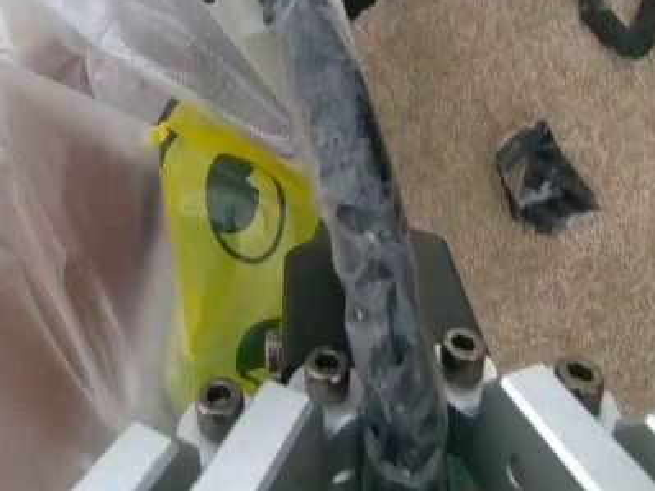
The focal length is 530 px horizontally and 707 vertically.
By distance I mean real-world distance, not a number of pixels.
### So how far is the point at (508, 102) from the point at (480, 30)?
2.1 inches

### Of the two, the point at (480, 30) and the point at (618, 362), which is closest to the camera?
the point at (618, 362)

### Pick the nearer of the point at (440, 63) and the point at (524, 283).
the point at (524, 283)

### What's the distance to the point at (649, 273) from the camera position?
13.9 inches

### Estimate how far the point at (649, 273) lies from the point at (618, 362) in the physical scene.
1.9 inches

